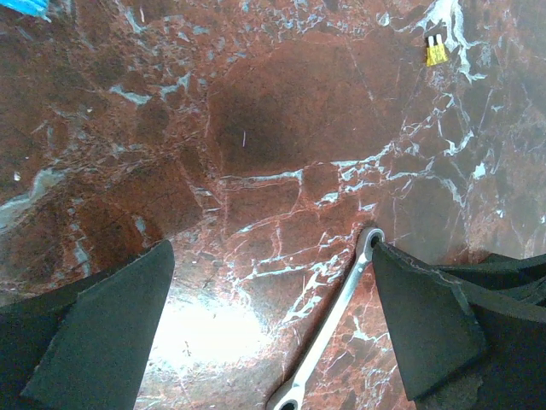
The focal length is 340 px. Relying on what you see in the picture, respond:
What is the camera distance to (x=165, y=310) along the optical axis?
159mm

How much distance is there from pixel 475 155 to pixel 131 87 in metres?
0.272

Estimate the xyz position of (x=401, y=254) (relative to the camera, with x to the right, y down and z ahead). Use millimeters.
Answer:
(48, 18, 127)

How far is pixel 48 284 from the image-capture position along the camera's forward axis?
0.430 feet

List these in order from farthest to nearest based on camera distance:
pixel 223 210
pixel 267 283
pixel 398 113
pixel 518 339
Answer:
pixel 398 113 > pixel 267 283 > pixel 223 210 > pixel 518 339

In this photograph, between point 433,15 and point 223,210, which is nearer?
point 223,210

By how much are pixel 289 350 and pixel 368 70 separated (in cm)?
17.7

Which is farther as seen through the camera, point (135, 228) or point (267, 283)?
point (267, 283)

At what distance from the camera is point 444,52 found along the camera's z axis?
0.761ft

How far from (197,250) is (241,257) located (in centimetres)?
2.5

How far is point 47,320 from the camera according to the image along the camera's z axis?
6.8 centimetres

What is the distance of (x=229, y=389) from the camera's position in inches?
7.35

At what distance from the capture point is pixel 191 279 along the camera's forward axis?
16.3 cm

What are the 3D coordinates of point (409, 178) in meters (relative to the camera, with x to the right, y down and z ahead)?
(0.098, -0.020, 0.240)

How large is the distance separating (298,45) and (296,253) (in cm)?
11.3

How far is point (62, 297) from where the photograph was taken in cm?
8.5

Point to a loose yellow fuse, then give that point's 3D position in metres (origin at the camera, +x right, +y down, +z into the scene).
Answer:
(435, 51), at (0.111, -0.106, 0.228)

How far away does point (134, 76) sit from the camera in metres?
0.134
